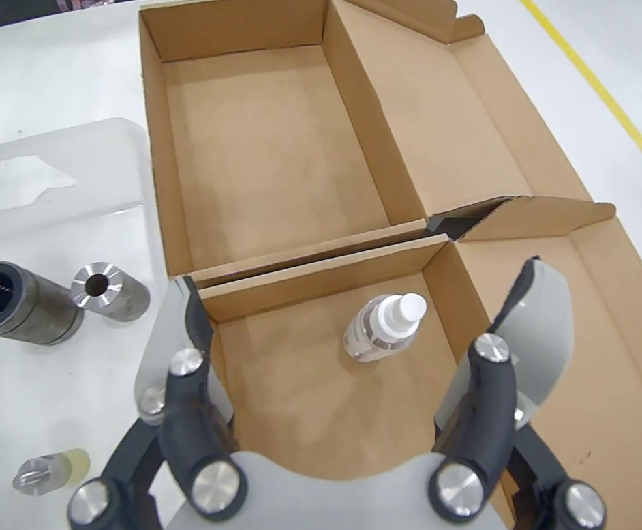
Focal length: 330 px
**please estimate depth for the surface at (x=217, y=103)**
38.7cm

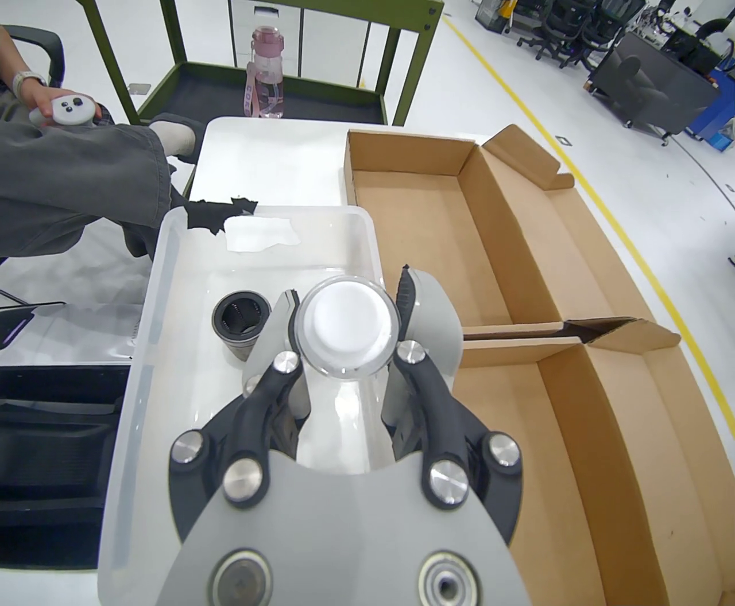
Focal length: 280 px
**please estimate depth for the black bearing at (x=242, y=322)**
29.0cm

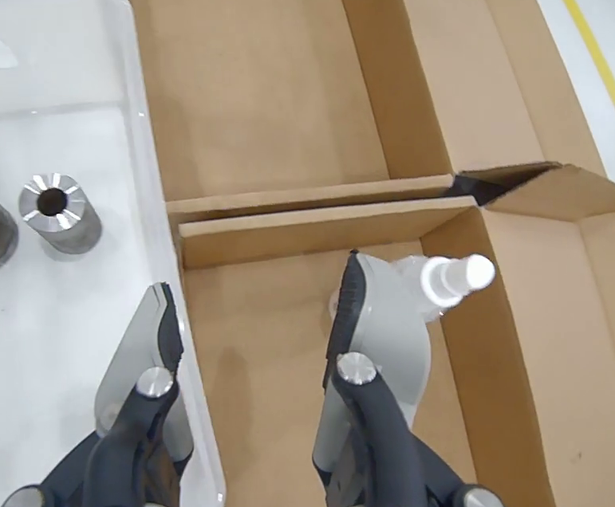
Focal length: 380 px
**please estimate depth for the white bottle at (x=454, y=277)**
18.5cm

